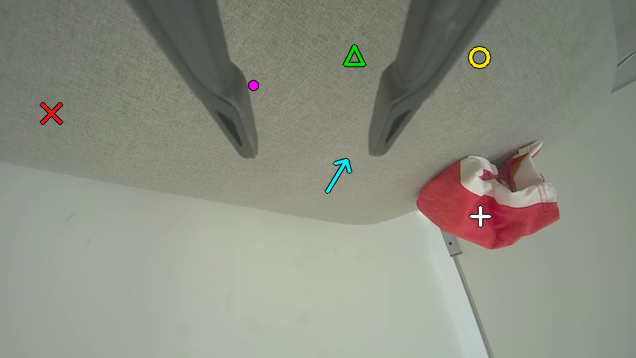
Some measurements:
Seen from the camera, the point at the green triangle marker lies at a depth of 20.9 cm.
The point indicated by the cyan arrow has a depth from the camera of 35.6 cm.
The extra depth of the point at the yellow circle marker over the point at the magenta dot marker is 3.4 cm.
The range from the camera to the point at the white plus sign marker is 43.4 cm.
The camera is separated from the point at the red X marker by 20.0 cm.
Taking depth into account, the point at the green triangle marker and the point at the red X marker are 24.1 cm apart.
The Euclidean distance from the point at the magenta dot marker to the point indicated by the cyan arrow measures 17.4 cm.
